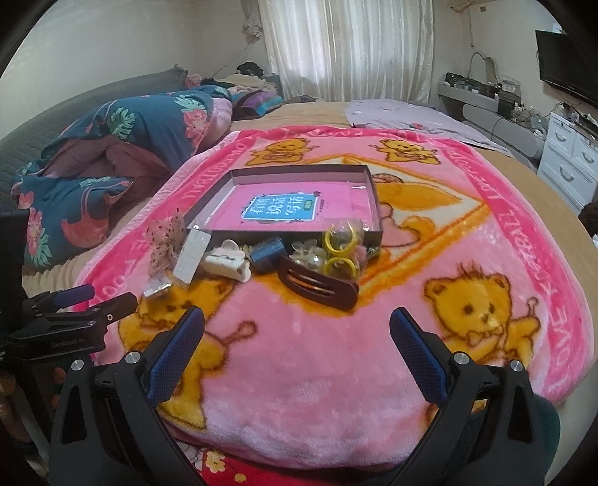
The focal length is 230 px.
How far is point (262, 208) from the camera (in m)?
0.401
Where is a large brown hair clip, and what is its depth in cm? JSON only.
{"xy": [318, 284], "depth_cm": 24.5}
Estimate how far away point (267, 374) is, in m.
0.190
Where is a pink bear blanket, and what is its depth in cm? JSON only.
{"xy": [318, 393], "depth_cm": 17.5}
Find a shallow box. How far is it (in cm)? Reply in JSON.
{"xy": [368, 176], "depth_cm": 41.1}
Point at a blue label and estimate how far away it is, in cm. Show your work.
Position in the image: (280, 209)
Endpoints: (245, 209), (315, 206)
Apparent span = sqrt((315 - 245)^2 + (209 - 206)^2) = 70 px
Real span: about 12.7 cm
Depth = focal length * real span / apparent span = 230 * 12.7 / 70 = 41.7 cm
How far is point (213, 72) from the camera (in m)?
2.069
